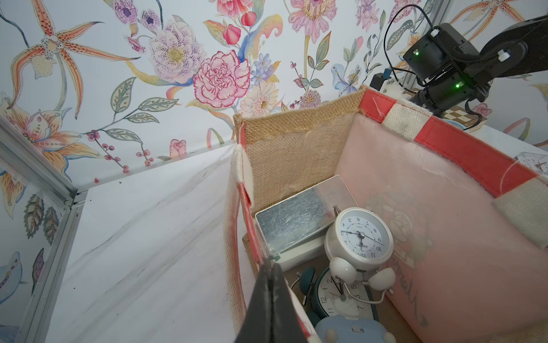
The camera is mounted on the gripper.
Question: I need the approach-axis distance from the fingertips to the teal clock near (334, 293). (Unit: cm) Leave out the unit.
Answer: 8.1

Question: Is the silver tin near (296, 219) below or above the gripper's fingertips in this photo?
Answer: above

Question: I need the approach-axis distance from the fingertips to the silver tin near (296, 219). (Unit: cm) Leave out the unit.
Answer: 15.7

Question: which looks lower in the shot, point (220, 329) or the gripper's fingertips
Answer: point (220, 329)

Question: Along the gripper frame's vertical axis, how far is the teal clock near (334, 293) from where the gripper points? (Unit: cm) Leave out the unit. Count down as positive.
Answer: +14.7

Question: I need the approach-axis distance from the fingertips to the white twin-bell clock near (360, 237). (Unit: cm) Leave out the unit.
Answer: 11.0

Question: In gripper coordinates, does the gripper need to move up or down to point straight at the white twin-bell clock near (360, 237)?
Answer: down

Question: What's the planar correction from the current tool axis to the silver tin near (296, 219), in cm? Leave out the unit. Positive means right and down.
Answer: (+3.6, +10.4)

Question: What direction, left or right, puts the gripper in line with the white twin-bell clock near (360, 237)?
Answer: right

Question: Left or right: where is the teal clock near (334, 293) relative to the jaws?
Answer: right

